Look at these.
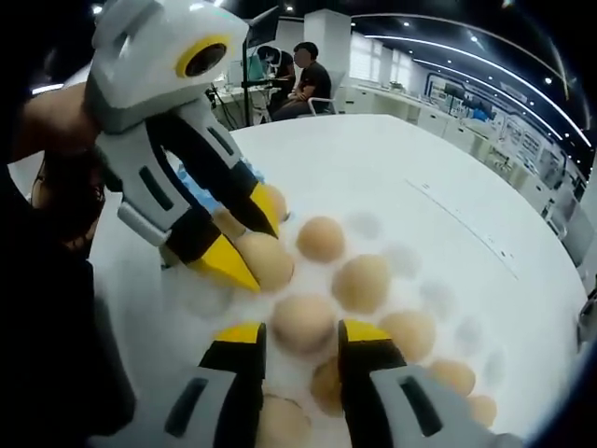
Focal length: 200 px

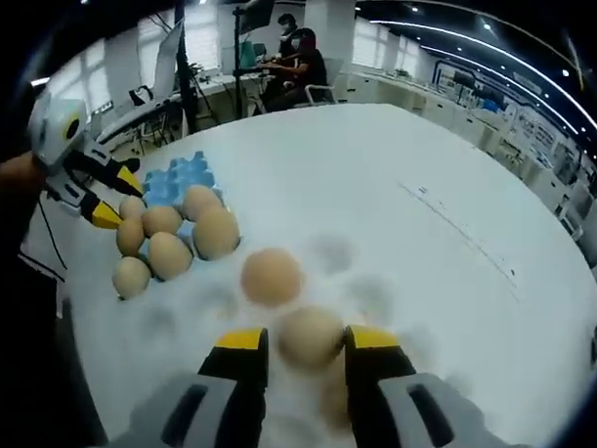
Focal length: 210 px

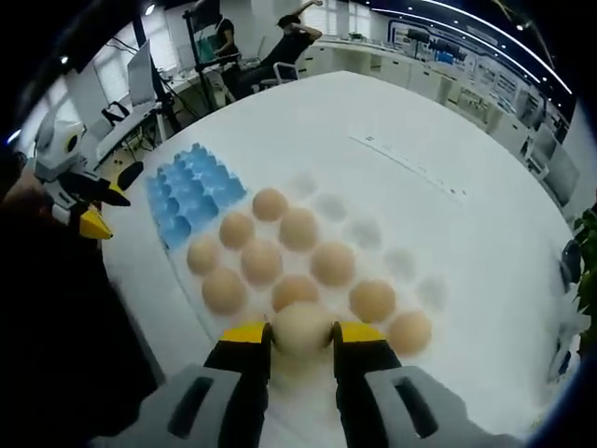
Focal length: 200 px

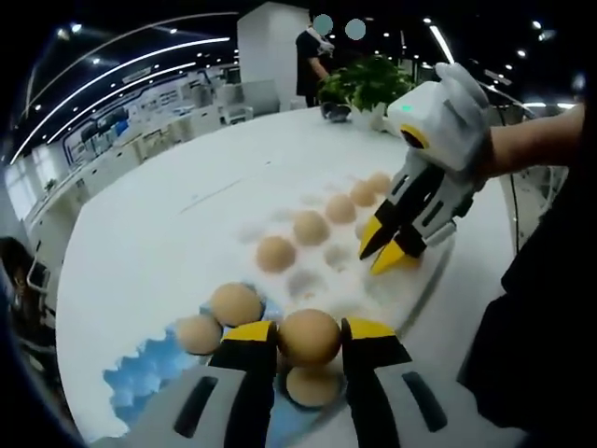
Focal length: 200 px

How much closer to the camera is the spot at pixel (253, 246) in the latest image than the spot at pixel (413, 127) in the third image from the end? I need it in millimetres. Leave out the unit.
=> 322
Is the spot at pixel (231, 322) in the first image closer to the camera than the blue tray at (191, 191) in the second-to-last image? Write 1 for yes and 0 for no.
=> 1
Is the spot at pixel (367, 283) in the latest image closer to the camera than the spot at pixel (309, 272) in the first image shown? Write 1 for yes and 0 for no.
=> 0
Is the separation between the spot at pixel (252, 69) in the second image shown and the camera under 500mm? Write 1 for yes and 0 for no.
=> 0
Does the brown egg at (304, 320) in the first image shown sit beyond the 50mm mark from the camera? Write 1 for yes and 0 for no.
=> 1
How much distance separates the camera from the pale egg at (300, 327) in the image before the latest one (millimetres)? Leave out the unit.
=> 99
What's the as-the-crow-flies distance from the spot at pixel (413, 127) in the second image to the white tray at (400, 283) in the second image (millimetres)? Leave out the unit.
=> 622
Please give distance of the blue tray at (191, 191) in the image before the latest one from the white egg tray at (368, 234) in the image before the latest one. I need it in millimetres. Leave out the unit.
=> 269
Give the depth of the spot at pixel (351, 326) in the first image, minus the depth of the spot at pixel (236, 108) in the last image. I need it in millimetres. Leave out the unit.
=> -2121
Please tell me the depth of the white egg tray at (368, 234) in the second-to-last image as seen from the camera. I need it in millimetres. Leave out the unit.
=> 217
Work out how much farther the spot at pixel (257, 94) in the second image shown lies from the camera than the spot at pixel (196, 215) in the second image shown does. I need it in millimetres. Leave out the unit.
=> 1631
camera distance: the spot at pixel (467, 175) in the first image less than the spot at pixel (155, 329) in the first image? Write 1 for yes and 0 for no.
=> 0
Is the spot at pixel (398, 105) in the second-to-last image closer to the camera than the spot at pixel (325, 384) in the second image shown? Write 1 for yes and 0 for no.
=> 0
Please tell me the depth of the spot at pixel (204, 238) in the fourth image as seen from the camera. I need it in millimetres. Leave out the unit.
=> 285
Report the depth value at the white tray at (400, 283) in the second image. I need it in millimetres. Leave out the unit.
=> 147
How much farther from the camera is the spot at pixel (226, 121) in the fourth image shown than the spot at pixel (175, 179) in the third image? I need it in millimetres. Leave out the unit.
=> 1969
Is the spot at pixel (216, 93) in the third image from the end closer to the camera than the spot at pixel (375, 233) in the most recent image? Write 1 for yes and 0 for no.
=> 0
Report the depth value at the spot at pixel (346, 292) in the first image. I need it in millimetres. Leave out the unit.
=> 133
